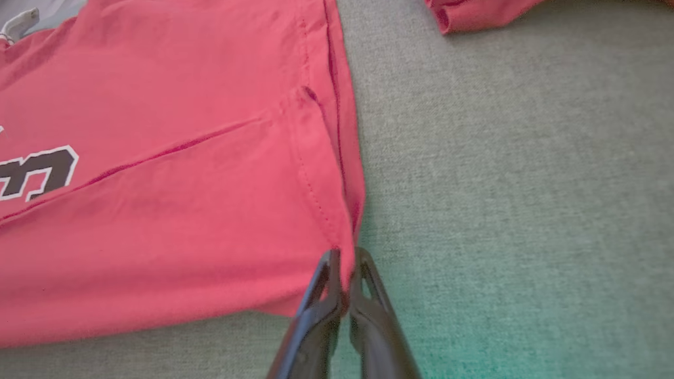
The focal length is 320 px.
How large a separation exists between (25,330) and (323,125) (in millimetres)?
148

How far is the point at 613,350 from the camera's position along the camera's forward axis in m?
0.085

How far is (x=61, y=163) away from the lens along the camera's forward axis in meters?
0.168

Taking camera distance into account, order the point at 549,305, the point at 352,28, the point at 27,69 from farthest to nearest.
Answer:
the point at 27,69 → the point at 352,28 → the point at 549,305

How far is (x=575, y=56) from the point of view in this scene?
0.459ft

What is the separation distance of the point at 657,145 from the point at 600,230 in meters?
0.043

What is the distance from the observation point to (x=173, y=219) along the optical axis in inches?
5.33

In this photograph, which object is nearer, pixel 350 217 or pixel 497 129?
pixel 350 217

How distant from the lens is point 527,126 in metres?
0.127

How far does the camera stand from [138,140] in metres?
0.164

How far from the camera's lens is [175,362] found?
11.0 cm

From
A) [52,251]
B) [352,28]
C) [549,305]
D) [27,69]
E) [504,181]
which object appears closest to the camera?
[549,305]

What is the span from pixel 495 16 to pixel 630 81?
61 millimetres

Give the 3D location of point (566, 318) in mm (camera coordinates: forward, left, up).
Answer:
(92, -70, -39)

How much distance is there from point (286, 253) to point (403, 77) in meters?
0.095

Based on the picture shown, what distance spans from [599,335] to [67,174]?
0.759 feet

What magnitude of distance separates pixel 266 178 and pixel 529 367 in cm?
11.3

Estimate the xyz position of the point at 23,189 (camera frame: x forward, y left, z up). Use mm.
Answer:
(165, 163, 0)

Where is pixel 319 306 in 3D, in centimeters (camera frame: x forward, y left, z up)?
(7.8, 0.4, -2.9)

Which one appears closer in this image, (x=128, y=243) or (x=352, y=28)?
(x=128, y=243)

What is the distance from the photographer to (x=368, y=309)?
2.88 inches

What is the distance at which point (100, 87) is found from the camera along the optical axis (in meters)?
0.195
